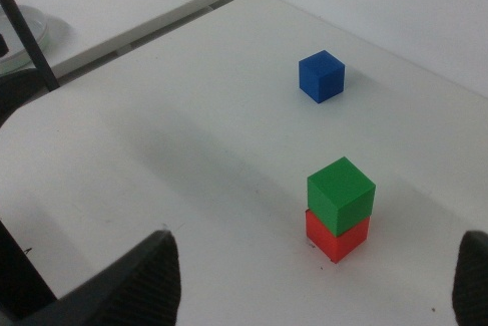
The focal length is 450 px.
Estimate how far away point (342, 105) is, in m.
0.69
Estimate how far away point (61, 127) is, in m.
0.66
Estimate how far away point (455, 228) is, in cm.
53.8
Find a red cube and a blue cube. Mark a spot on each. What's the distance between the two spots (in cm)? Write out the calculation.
Red cube: at (336, 247), depth ≈ 47.9 cm
Blue cube: at (320, 75), depth ≈ 65.6 cm
Gap across the image ≈ 20.9 cm
Depth gap = 65.6 − 47.9 = 17.7 cm
Total distance = √(gap across the image² + depth gap²) = √(20.9² + 17.7²) = 27.4 cm
